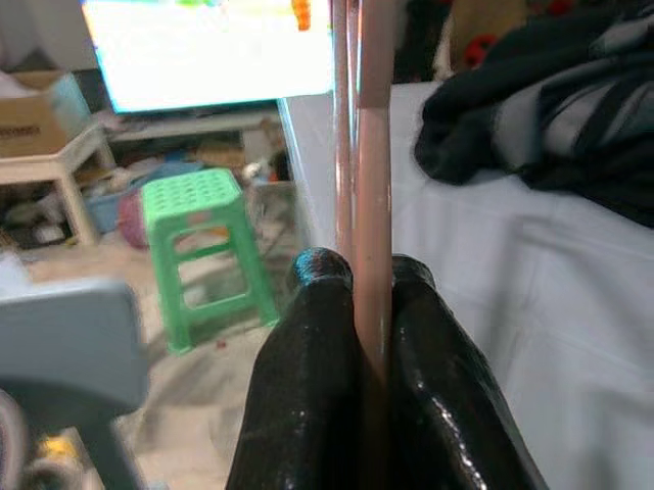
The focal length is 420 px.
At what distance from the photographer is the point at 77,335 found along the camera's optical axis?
0.45 meters

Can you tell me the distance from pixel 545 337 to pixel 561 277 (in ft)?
0.21

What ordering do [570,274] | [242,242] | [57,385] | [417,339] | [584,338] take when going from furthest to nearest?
[242,242] > [57,385] > [570,274] > [584,338] > [417,339]

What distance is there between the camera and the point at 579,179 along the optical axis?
352mm

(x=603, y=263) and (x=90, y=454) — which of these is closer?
(x=603, y=263)

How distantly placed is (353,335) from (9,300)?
1.621ft

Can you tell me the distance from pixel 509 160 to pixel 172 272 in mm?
895

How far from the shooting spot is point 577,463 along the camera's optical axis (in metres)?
0.17

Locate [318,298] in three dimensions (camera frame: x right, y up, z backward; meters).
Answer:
(-0.002, -0.009, -0.072)

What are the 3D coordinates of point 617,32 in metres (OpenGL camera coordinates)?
(0.254, 0.188, -0.366)

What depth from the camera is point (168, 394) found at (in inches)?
40.45

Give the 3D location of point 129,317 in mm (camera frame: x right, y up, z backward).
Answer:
(-227, -83, -465)

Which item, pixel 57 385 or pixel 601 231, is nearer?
pixel 601 231

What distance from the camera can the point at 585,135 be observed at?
1.102 ft

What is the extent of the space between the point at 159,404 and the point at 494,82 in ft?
3.27

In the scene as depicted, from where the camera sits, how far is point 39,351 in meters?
0.45

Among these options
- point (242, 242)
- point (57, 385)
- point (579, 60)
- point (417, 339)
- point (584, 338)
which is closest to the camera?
point (417, 339)

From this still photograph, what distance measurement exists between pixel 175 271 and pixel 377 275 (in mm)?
1079

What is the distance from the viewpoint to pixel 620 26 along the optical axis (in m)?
0.37

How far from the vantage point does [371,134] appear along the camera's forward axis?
0.08 m

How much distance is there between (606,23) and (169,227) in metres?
0.91

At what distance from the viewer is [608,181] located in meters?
0.34

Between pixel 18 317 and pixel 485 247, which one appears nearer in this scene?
pixel 485 247
